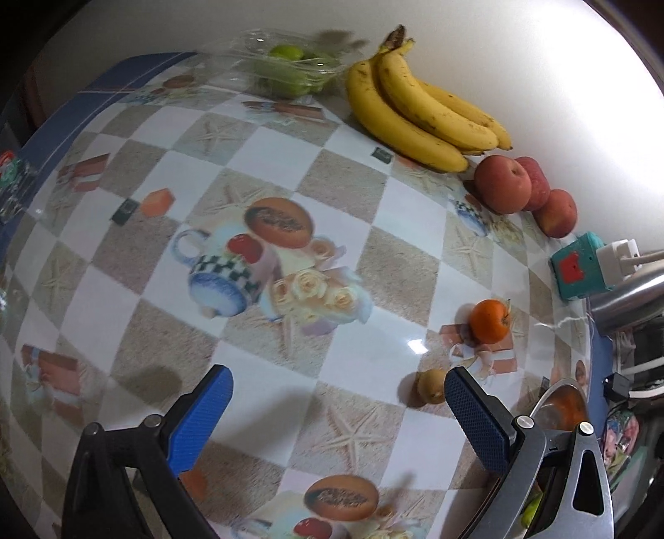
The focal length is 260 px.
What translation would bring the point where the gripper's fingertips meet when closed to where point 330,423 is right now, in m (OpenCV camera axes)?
(-0.004, 0.047, 0.013)

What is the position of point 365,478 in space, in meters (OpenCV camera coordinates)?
(0.019, 0.124, 0.136)

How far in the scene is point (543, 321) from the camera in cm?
22.3

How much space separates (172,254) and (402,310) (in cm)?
16.9

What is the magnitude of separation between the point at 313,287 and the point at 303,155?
0.121m

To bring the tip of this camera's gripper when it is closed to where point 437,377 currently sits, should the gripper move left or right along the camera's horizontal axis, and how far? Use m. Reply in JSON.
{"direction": "right", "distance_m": 0.066}

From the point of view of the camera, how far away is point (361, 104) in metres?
0.208

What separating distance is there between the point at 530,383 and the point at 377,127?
0.307 metres

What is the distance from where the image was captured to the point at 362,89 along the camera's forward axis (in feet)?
0.659

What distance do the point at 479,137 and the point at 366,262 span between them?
193 millimetres

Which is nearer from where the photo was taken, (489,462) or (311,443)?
(489,462)

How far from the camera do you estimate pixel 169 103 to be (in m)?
0.183

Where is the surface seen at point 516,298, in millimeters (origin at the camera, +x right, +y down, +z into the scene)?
(187, 6, 218)

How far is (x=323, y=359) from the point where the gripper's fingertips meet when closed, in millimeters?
27

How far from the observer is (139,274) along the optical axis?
137 millimetres

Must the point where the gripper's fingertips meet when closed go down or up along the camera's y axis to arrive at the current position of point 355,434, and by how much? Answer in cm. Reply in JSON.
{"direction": "down", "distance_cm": 5.6}

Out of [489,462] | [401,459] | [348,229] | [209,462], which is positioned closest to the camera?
[489,462]

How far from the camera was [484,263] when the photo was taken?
218 millimetres

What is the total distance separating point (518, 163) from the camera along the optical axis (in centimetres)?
21.3

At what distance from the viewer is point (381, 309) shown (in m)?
0.176

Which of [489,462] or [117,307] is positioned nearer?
[489,462]

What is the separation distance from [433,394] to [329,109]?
0.297 meters

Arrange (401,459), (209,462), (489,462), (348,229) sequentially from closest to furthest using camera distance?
1. (489,462)
2. (209,462)
3. (401,459)
4. (348,229)

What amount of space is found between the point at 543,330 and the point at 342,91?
1.248 feet

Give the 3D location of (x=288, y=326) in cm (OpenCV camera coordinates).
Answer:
(-3.0, 2.1, 15.6)

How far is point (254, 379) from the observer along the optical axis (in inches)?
5.55
